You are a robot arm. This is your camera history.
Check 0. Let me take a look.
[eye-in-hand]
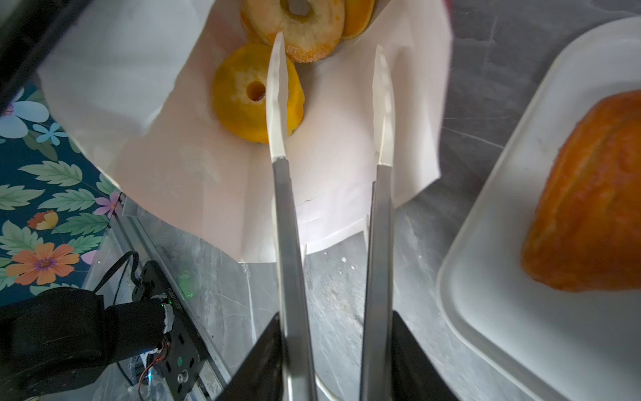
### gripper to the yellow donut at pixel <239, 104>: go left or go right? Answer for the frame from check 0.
left

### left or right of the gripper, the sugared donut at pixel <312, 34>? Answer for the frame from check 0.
left

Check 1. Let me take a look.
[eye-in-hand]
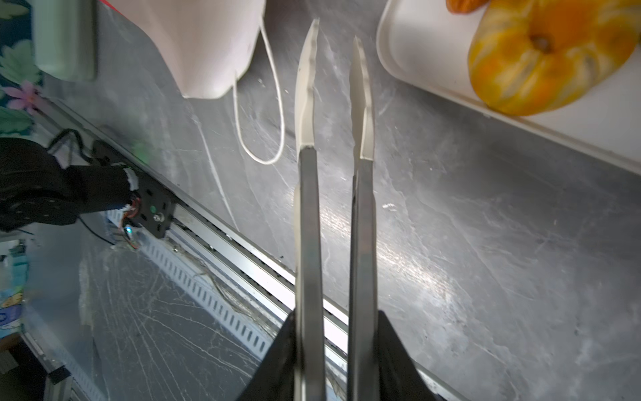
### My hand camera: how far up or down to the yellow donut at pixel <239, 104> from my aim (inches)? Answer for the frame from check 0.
2.6 inches up

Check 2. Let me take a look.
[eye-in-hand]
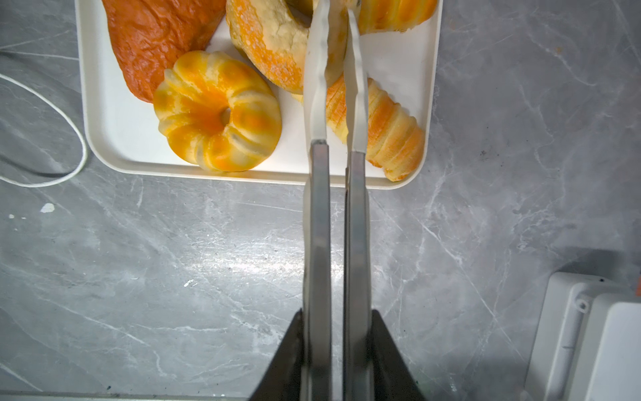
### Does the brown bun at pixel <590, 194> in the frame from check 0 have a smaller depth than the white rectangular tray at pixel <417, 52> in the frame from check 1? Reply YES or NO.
YES

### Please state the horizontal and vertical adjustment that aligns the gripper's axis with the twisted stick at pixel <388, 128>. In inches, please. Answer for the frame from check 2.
1.8 inches to the right / 1.9 inches up

